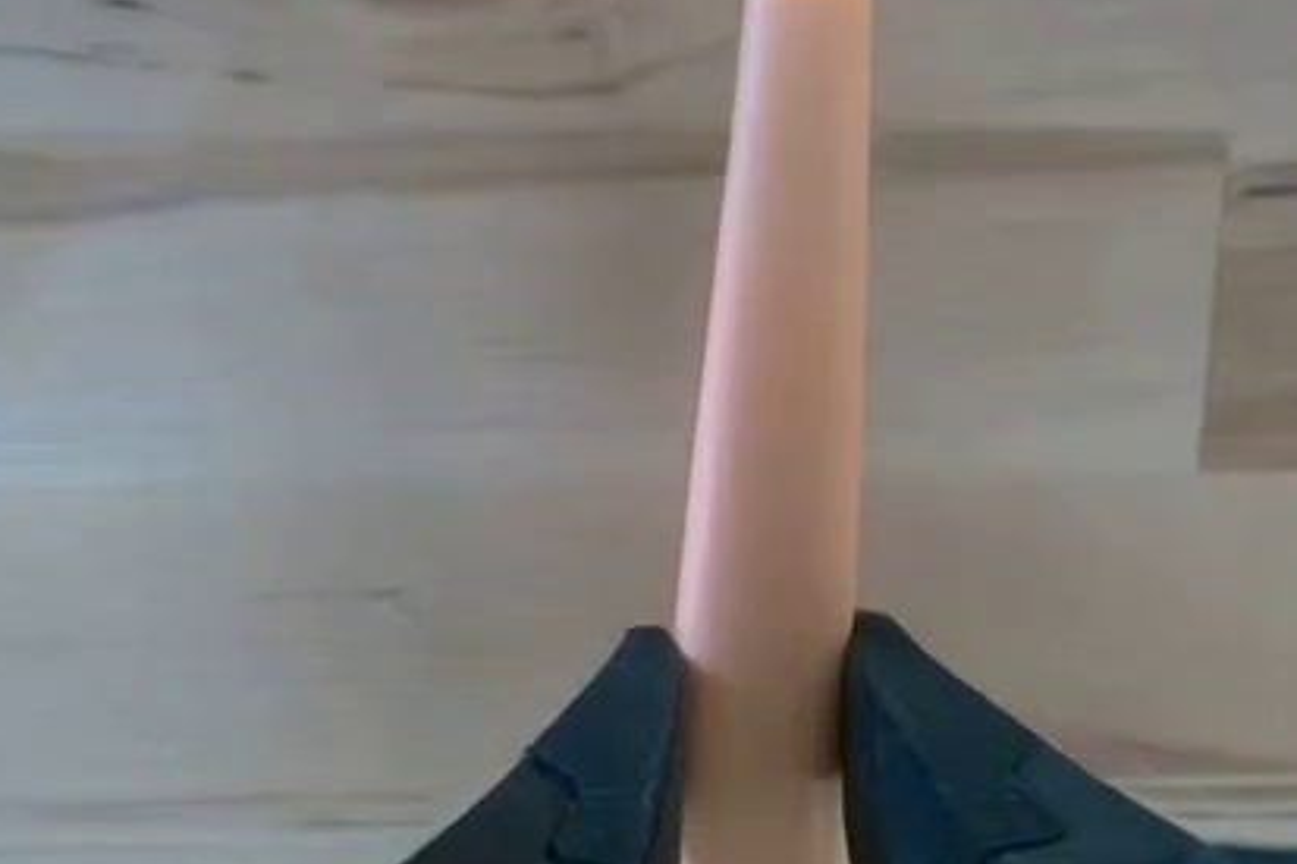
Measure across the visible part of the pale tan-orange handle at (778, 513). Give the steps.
Physical size ~ 1.6 cm
Edge pixels: (690, 508), (856, 519)
Size in the image = sqrt((856 - 690)**2 + (519 - 508)**2) = 166 px
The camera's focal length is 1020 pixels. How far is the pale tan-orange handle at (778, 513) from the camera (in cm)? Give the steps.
Distance = focal length * physical size / size in the image = 1020 * 1.6 / 166 = 9.8 cm
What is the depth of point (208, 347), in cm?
12.9
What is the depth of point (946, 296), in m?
0.130
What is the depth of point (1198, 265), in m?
0.130
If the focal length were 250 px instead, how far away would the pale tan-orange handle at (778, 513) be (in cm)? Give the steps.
Distance = focal length * physical size / size in the image = 250 * 1.6 / 166 = 2.4 cm
